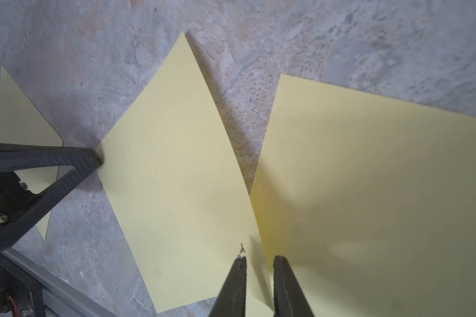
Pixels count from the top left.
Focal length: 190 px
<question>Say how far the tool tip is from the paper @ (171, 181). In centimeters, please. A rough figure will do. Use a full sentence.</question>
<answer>The distance from the fingertips to the paper @ (171, 181) is 8 centimetres.</answer>
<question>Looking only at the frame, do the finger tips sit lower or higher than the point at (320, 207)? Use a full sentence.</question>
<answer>The finger tips are lower in the frame.</answer>
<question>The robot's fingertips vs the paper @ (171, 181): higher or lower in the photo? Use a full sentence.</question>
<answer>In the photo, the robot's fingertips appear lower than the paper @ (171, 181).</answer>
